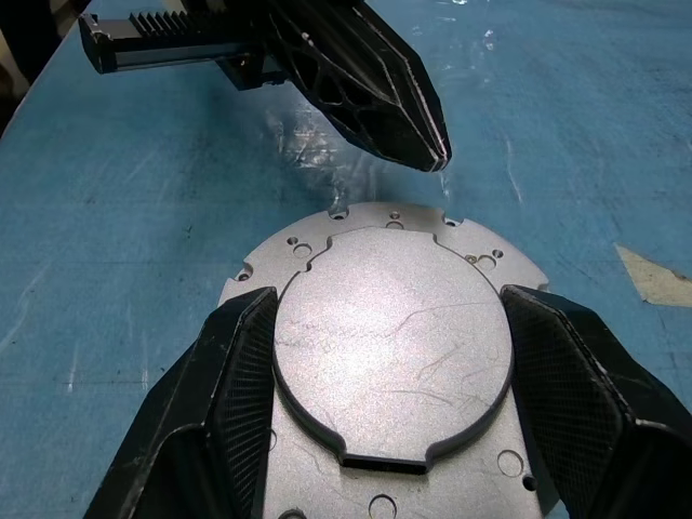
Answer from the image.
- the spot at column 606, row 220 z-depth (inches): 7
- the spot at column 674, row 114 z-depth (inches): 9
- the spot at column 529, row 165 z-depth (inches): 8
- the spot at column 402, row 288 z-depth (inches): 4
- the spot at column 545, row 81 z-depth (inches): 10
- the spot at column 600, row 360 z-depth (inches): 3
